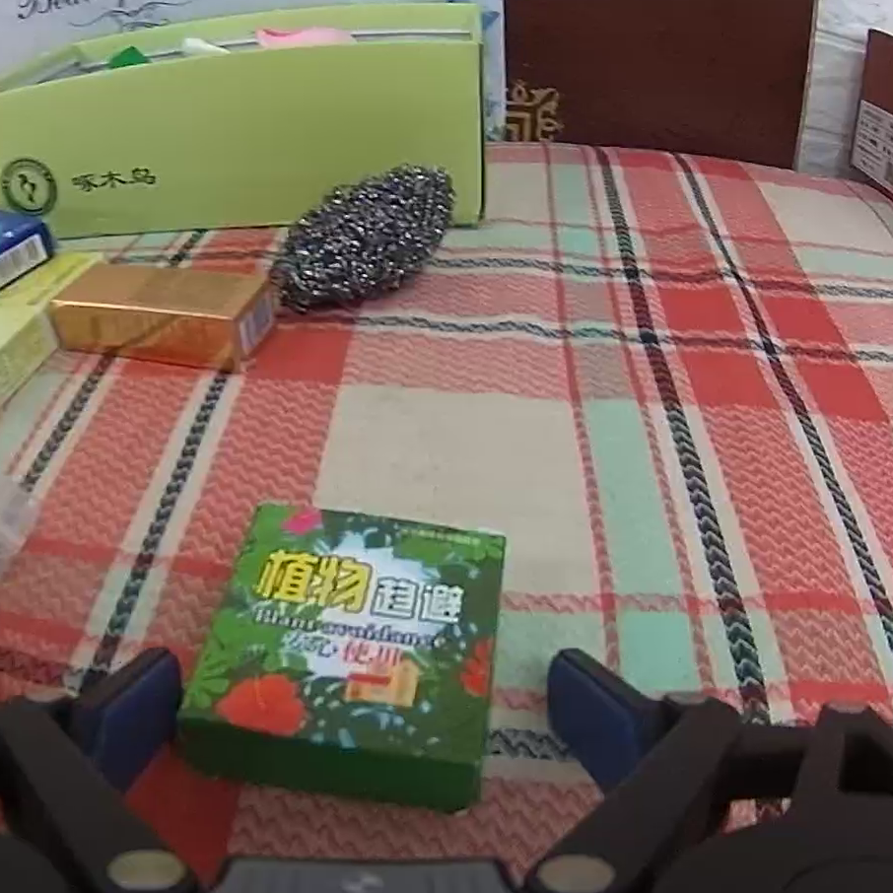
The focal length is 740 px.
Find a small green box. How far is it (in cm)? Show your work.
Pixel: (359, 643)
Endpoints: (206, 633), (493, 675)
Apparent size = sqrt((493 - 206)**2 + (675 - 633)**2) = 290 px
Physical size ~ 6.0 cm
Depth = focal length * physical size / apparent size = 740 * 6.0 / 290 = 15.3 cm
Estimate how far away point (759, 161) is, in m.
0.41
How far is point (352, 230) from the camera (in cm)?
26.4
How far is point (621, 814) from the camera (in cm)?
6.5
